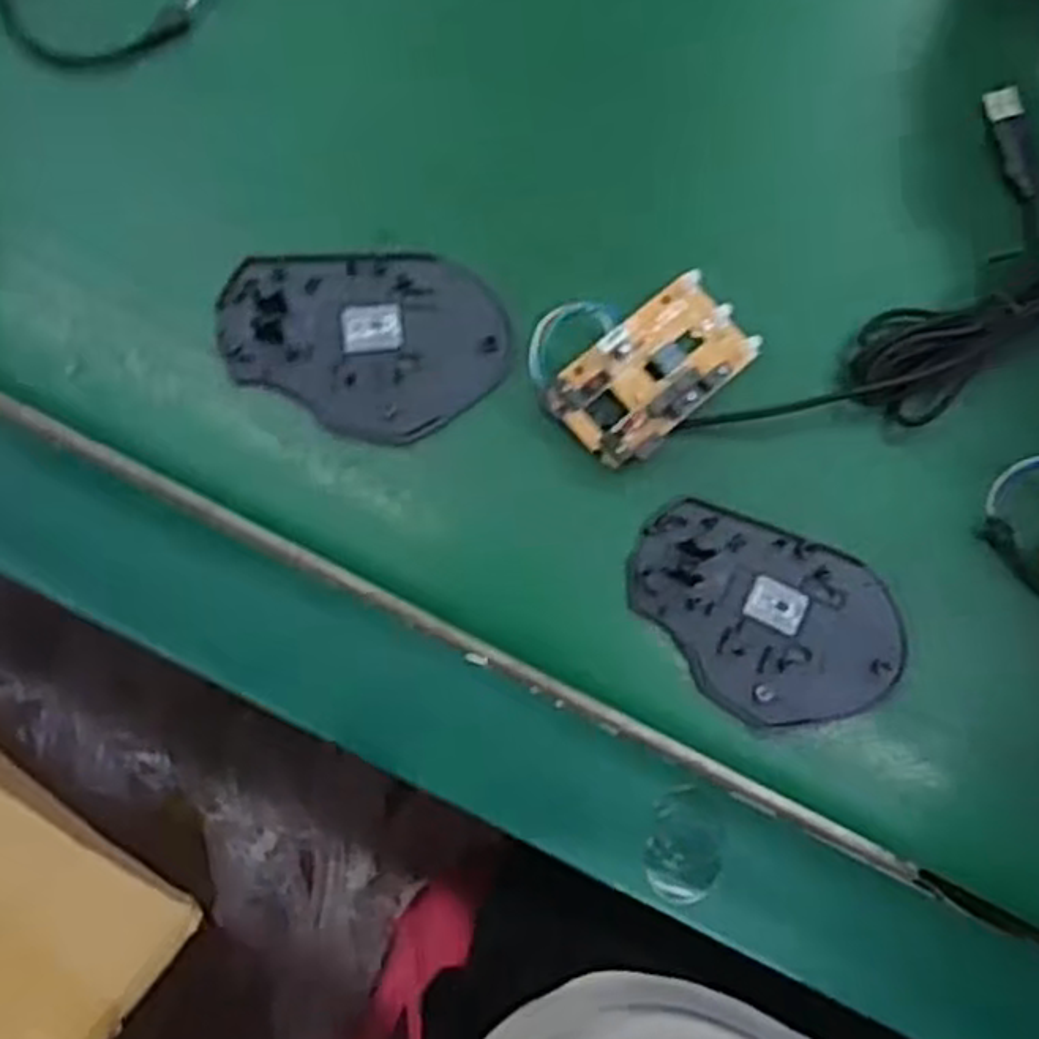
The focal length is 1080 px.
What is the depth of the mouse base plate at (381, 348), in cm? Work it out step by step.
Endpoints: (215, 344), (513, 344)
Actual size: about 11.7 cm
Apparent size = 513 - 215 = 298 px
Depth = focal length * actual size / apparent size = 1080 * 11.7 / 298 = 42.4 cm
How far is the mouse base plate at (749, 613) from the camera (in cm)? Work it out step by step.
Endpoints: (626, 570), (904, 671)
Actual size: about 11.4 cm
Apparent size = sqrt((904 - 626)^2 + (671 - 570)^2) = 296 px
Depth = focal length * actual size / apparent size = 1080 * 11.4 / 296 = 41.6 cm
